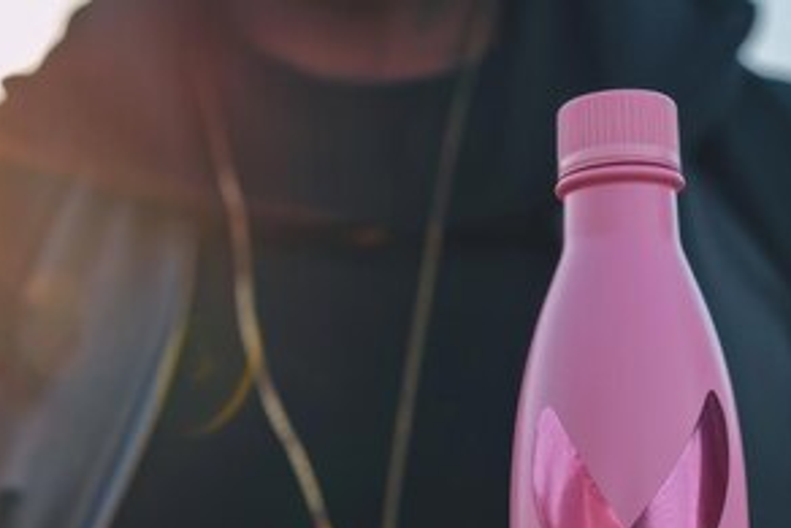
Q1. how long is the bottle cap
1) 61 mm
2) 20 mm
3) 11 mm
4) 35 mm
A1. 4)

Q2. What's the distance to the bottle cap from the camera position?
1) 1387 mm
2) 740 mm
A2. 2)

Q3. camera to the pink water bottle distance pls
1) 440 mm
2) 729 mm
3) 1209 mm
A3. 2)

